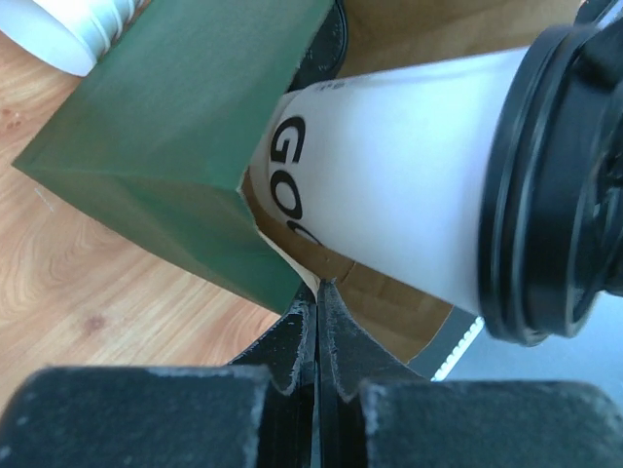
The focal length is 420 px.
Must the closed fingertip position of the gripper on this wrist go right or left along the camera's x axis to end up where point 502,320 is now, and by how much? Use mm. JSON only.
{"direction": "right", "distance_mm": 46}

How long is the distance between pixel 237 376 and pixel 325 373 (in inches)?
1.62

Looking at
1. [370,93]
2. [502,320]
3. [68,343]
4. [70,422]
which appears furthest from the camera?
[68,343]

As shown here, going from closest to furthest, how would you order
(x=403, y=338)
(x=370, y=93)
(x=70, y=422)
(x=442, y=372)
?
(x=70, y=422), (x=370, y=93), (x=403, y=338), (x=442, y=372)

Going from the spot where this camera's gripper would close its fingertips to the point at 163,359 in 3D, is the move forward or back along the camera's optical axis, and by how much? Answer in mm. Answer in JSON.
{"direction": "forward", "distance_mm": 200}

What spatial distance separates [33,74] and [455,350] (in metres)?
0.46

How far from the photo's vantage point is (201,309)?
0.36m

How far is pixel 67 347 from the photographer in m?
0.33

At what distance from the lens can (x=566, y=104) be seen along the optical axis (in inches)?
3.37

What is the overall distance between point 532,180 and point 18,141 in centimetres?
37.1

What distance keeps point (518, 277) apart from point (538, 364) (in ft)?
1.50

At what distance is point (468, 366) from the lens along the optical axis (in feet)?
1.45

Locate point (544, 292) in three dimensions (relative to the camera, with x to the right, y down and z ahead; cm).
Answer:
(5.2, 1.3, 9.3)

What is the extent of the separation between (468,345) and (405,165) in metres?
0.39

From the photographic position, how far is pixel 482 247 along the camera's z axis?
0.10 m

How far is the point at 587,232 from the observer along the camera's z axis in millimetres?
93

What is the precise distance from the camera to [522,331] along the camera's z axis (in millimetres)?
105

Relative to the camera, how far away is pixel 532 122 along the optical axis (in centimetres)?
8.5

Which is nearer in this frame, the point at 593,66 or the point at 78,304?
the point at 593,66

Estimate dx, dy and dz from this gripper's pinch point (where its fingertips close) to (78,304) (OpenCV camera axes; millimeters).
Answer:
(-186, 37, 184)

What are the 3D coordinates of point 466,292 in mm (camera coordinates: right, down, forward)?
(40, 15, 108)

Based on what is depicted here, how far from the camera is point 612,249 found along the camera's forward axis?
0.407ft

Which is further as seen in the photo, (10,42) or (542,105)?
(10,42)

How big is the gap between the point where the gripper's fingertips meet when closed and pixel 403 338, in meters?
0.05

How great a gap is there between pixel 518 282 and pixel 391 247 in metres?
0.04

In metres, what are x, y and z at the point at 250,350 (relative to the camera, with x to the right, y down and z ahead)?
(-0.012, 0.023, 0.084)

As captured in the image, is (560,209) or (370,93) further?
(370,93)
